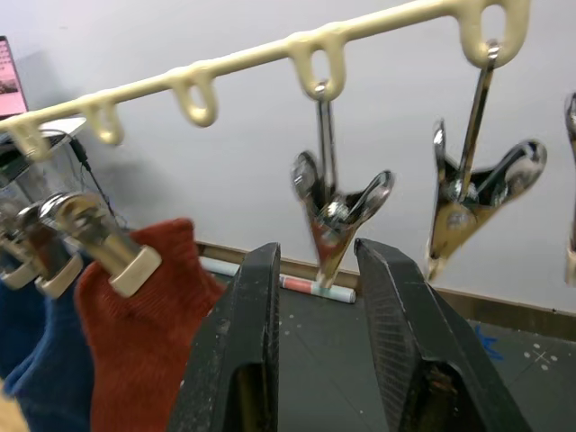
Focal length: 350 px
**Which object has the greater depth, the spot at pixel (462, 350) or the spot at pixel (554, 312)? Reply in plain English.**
the spot at pixel (554, 312)

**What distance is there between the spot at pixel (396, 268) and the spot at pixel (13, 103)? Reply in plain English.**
That's roughly 118.6 centimetres.

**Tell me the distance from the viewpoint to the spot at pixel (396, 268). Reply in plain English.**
Depth: 8.0 centimetres.

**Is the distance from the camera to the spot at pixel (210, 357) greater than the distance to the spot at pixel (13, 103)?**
No

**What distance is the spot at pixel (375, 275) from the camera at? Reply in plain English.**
The depth is 8.7 centimetres.

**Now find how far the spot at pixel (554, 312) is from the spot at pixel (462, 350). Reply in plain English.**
Best guess: 104.2 centimetres.

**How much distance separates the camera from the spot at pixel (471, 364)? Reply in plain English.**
It's about 6.0 centimetres away.

